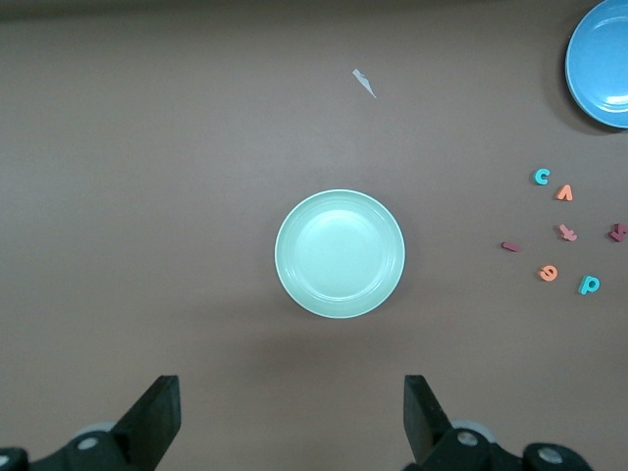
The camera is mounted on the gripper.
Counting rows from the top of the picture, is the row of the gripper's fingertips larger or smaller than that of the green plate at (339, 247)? Larger.
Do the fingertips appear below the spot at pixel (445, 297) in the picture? Yes.
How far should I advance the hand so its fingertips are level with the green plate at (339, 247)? 43.6 centimeters.
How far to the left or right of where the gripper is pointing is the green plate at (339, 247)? Right: 4.4 centimeters.
